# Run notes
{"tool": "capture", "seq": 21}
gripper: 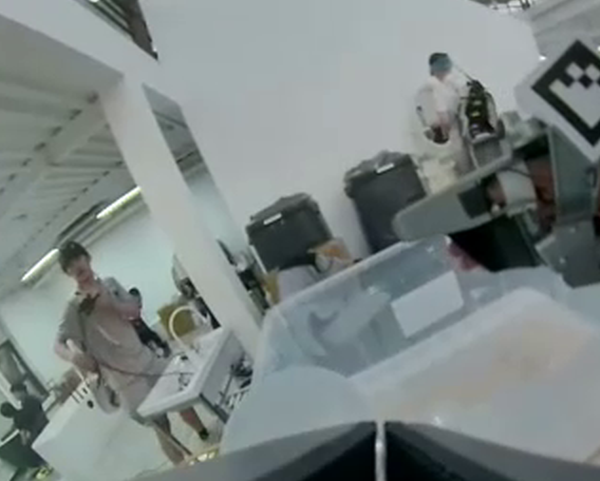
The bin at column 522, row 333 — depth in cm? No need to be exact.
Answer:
48cm.
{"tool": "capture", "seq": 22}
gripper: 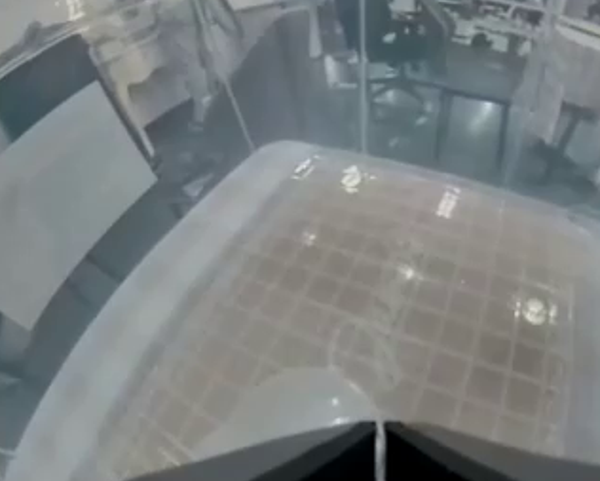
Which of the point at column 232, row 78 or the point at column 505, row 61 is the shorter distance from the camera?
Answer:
The point at column 505, row 61.
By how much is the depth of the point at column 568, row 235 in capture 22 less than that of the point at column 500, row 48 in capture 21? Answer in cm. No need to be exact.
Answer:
241cm.
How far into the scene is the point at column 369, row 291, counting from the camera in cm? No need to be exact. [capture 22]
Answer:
25cm.
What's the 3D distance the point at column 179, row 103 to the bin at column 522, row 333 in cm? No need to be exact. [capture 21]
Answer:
324cm.
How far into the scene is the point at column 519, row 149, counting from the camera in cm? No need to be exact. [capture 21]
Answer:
15cm.
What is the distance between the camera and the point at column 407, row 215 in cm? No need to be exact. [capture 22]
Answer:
30cm.
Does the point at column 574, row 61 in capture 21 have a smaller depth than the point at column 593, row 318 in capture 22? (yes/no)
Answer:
Yes.
